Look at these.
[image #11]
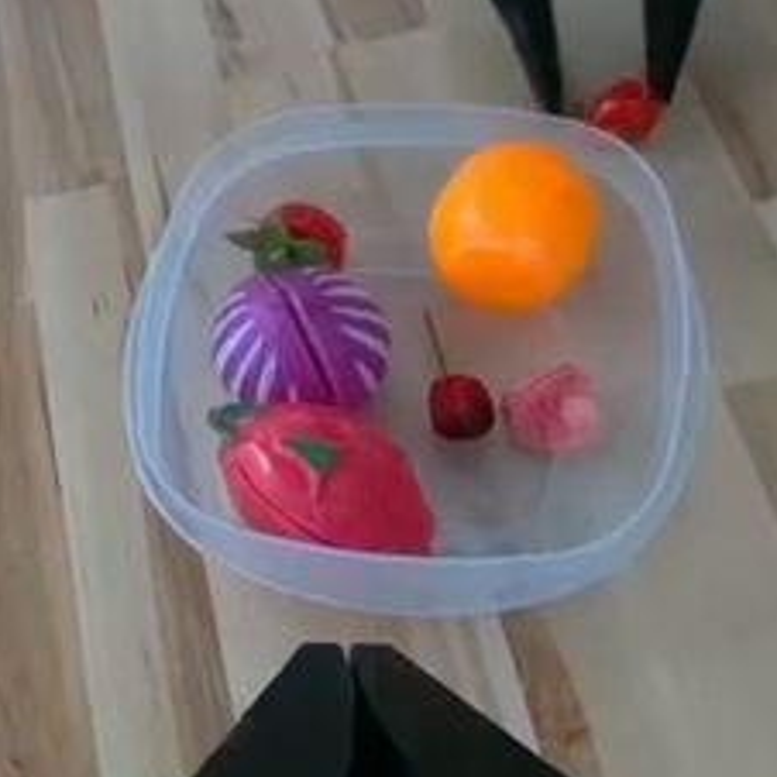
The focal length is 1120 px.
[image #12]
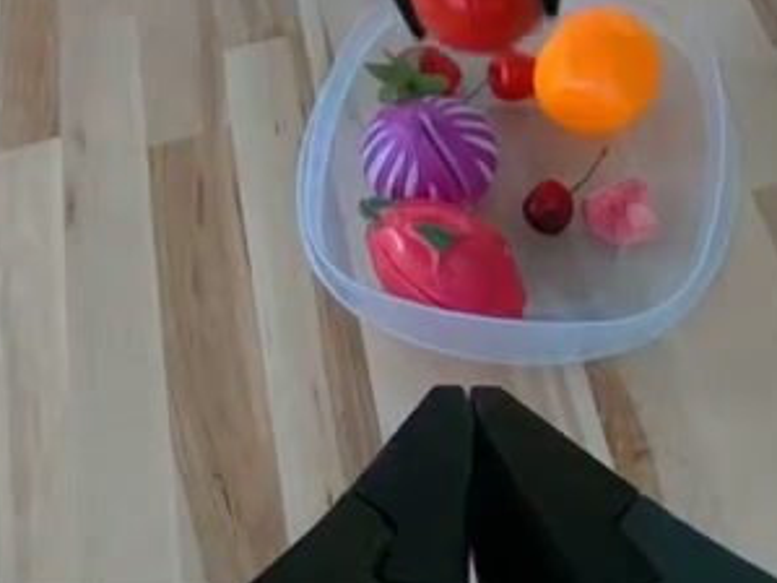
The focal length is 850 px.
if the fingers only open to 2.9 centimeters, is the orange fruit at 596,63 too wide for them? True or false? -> true
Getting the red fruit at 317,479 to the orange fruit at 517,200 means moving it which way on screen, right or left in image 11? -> right
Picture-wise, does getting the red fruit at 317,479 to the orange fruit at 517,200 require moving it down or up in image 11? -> up
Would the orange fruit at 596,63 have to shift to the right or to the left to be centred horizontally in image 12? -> left
